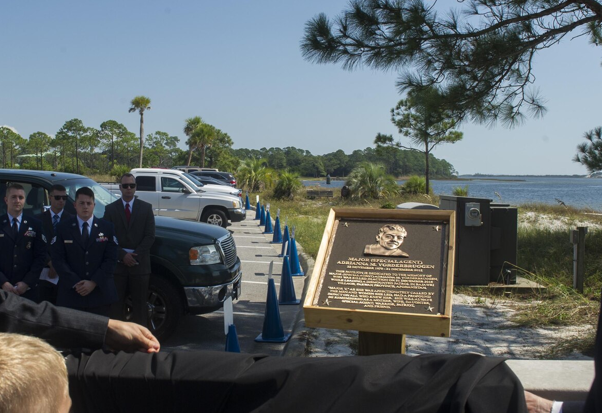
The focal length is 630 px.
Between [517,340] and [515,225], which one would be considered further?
[515,225]

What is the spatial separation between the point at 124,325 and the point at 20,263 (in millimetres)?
4574

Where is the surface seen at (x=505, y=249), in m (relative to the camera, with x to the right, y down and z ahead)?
(2.86, 0.60, 9.28)

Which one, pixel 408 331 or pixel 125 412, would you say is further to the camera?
pixel 408 331

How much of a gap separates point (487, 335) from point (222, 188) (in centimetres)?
1534

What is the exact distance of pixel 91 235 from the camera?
6.18m

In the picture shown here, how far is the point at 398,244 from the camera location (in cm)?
367

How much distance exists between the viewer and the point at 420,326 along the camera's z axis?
3233 mm

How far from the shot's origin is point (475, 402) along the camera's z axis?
5.80 feet

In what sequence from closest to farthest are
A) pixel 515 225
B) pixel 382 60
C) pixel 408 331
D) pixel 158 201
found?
pixel 408 331 < pixel 382 60 < pixel 515 225 < pixel 158 201

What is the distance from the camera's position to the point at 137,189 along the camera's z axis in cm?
2014

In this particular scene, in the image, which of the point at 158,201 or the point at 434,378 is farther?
the point at 158,201

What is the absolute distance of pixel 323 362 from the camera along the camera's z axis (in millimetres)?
2029

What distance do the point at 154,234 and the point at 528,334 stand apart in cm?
427

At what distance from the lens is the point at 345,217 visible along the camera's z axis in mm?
3899

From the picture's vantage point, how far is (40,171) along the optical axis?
25.8 feet

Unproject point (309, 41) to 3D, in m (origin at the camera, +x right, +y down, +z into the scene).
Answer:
(0.09, -2.06, 7.88)

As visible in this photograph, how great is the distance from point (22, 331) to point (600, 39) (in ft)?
27.9

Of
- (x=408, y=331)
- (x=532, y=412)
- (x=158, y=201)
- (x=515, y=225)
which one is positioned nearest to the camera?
(x=532, y=412)

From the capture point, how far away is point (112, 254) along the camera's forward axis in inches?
244

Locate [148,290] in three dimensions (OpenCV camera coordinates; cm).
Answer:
(-165, 92, 669)

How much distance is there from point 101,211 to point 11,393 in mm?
6516

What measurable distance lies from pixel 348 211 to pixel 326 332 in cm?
345
